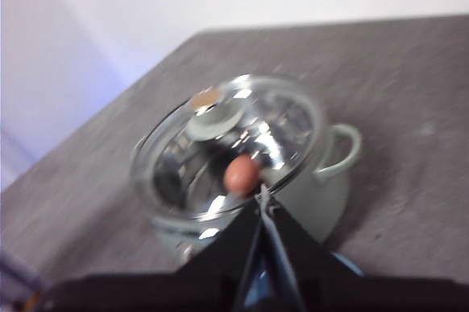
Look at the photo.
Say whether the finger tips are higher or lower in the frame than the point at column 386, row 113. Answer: lower
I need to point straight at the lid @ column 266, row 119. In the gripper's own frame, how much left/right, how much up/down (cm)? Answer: 0.3 to the right / 9.2 down
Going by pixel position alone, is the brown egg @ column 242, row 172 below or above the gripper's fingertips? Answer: above
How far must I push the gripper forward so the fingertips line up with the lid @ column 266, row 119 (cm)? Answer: 37.9
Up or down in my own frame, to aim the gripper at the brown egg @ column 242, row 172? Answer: down
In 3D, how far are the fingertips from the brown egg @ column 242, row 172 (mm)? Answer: 341
